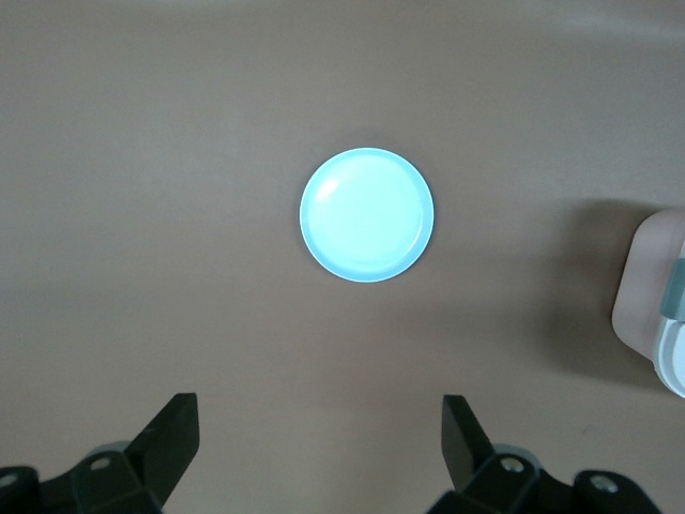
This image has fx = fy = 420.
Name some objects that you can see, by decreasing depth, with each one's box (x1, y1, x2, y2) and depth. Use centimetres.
1. light blue round lid: [300, 148, 433, 283]; 58.9 cm
2. white plastic container: [612, 209, 685, 398]; 49.1 cm

